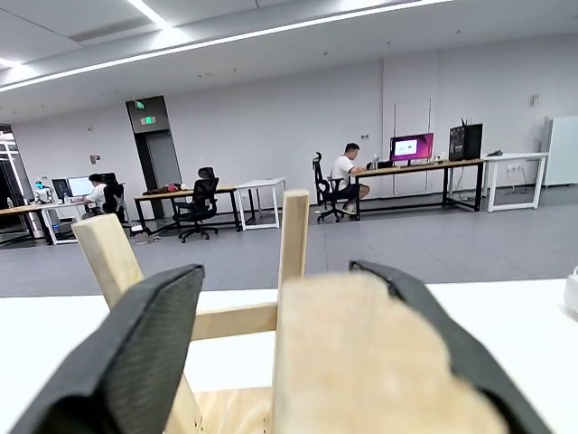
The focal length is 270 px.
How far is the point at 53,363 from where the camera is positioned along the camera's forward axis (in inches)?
16.02

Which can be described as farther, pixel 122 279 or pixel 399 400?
pixel 122 279

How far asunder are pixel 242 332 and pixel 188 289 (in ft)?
0.41

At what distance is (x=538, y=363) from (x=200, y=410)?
14.75 inches

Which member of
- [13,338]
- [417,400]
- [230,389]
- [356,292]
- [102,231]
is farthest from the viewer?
[13,338]

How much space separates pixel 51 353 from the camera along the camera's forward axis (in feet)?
1.41

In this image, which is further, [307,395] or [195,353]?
[195,353]

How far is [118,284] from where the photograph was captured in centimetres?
15.6

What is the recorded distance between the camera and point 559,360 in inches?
11.92

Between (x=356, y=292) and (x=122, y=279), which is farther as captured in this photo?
(x=122, y=279)

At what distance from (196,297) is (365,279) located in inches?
2.17

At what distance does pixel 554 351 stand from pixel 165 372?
0.43 meters

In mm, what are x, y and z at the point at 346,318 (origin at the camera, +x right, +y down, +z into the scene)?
(15, 20, 68)

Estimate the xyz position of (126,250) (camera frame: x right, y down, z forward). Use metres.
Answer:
(-0.098, 0.007, 0.170)

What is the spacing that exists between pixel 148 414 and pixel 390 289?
2.58 inches

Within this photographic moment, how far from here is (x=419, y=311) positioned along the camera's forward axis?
0.06m

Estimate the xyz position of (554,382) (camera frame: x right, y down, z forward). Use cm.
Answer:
(28.2, 15.0, 28.0)

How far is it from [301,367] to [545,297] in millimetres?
524

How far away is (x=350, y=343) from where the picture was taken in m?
0.06

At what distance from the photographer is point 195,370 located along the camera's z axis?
35.4 centimetres

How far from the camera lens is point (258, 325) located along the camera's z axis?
197mm

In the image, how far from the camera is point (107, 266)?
0.15 m

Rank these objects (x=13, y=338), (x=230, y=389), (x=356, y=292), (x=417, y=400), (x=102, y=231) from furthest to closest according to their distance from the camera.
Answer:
(x=13, y=338)
(x=230, y=389)
(x=102, y=231)
(x=356, y=292)
(x=417, y=400)
